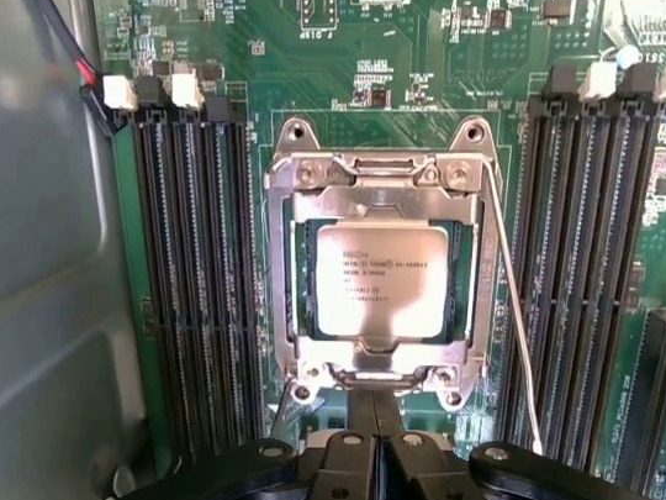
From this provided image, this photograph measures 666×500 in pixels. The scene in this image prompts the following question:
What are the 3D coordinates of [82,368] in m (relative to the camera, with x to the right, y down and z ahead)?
(-0.081, 0.038, 0.155)

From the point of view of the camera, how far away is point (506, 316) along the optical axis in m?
0.165

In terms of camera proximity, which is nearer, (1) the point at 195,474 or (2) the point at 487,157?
(1) the point at 195,474

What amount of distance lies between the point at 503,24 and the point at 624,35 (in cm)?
3.5

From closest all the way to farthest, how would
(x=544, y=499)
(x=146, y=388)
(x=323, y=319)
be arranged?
(x=544, y=499)
(x=323, y=319)
(x=146, y=388)

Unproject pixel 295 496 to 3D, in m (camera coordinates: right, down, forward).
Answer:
(-0.008, 0.050, 0.097)

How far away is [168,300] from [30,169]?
0.064 metres

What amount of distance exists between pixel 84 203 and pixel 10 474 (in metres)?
0.080

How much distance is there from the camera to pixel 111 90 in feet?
0.461

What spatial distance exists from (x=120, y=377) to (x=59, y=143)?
8.7cm

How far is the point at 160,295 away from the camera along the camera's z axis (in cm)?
17.5

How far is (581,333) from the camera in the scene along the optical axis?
0.534 ft

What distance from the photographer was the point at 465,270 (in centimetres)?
16.0

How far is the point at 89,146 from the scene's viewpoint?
0.156 meters

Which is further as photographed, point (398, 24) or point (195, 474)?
point (398, 24)

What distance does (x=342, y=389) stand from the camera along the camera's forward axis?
0.179 meters

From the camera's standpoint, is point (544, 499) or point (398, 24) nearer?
point (544, 499)

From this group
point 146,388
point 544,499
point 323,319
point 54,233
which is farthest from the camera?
point 146,388

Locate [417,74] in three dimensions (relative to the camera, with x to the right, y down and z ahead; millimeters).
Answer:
(26, -53, 150)

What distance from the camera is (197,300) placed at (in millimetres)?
174

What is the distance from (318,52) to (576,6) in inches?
2.99

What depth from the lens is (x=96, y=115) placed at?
15.0 cm

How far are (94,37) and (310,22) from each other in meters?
0.068
